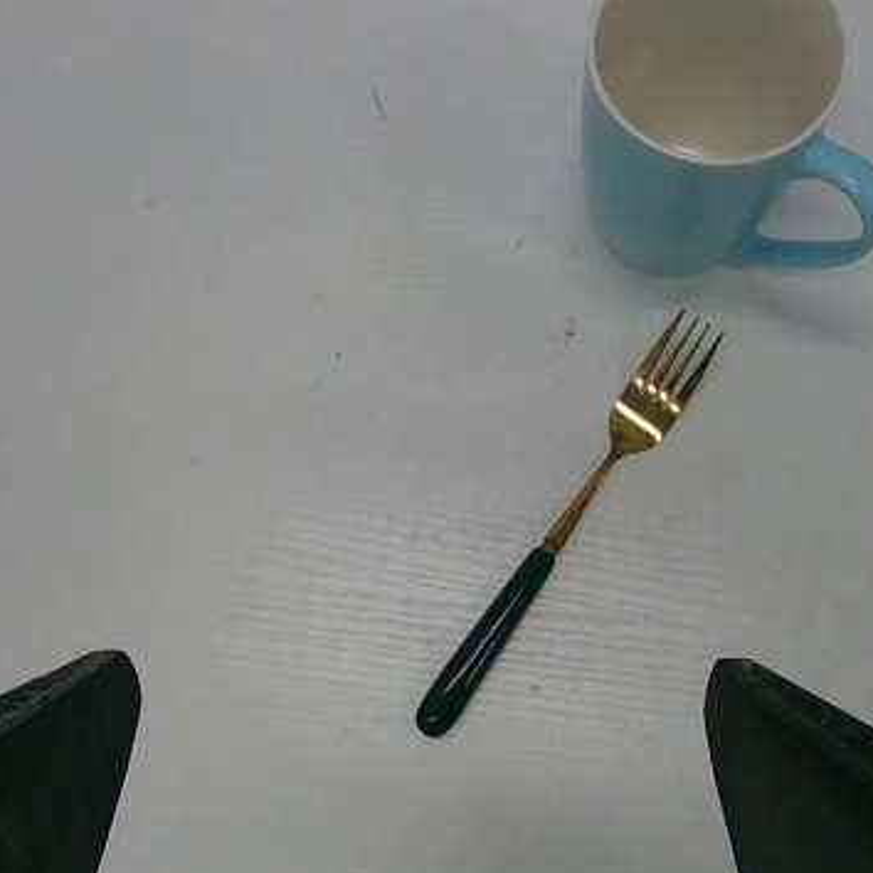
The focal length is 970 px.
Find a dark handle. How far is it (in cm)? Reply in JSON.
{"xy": [462, 674], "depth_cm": 36.3}
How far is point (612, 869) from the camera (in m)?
0.355
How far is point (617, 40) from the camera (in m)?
0.312
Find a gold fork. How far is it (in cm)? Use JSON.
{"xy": [667, 378], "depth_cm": 38.3}
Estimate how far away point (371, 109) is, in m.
0.413
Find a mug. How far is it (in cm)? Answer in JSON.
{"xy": [716, 55], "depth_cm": 33.5}
